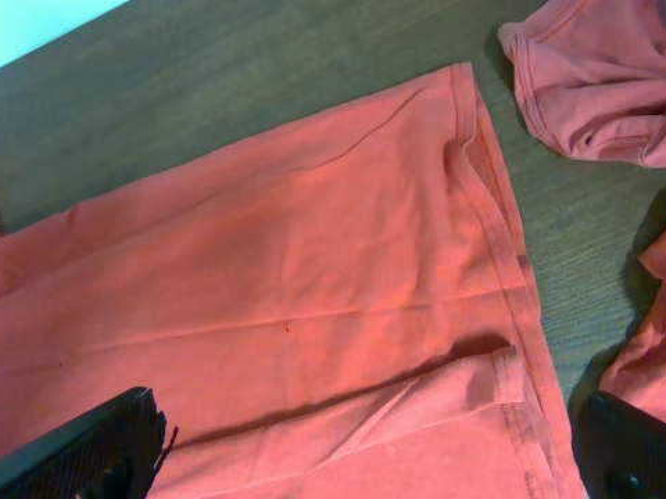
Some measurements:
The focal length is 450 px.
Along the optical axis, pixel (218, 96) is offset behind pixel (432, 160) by 55mm.
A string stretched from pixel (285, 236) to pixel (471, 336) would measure 145mm.
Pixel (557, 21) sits 307mm from the camera.
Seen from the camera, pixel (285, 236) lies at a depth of 326mm.
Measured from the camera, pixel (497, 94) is 310mm away.
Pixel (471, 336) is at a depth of 282mm.
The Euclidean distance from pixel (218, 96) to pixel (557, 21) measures 260mm.
